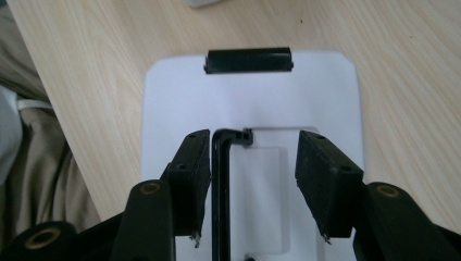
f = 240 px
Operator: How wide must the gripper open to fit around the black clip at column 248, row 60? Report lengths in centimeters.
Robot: To fit around the black clip at column 248, row 60, the fingers should spread 1.9 centimeters.
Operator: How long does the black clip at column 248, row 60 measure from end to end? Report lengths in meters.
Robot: The longest measurement of the black clip at column 248, row 60 is around 0.068 meters.
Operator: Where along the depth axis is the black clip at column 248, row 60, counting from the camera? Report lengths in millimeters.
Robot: From where the picture was taken, the black clip at column 248, row 60 is about 187 millimeters away.
